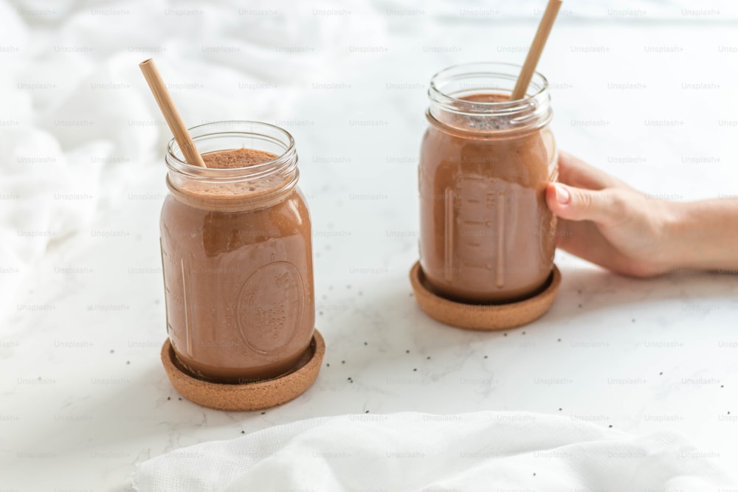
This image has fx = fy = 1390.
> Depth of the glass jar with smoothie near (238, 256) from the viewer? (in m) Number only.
0.707
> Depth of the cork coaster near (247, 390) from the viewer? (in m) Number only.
0.748
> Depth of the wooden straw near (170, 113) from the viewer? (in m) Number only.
0.706
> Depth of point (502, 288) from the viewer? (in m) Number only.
0.811
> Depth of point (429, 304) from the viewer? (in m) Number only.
0.828
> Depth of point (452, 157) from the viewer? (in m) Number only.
0.778
